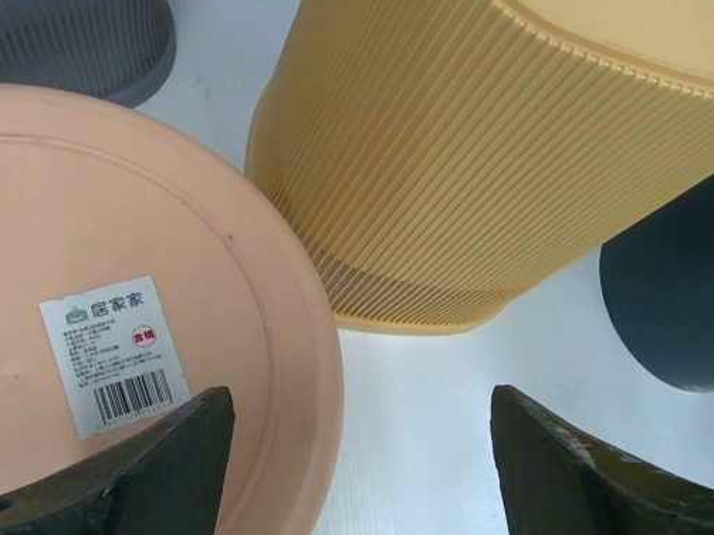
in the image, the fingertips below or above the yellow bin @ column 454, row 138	below
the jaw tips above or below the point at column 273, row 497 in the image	above
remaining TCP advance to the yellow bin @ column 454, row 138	12.9 cm
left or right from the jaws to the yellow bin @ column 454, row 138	right
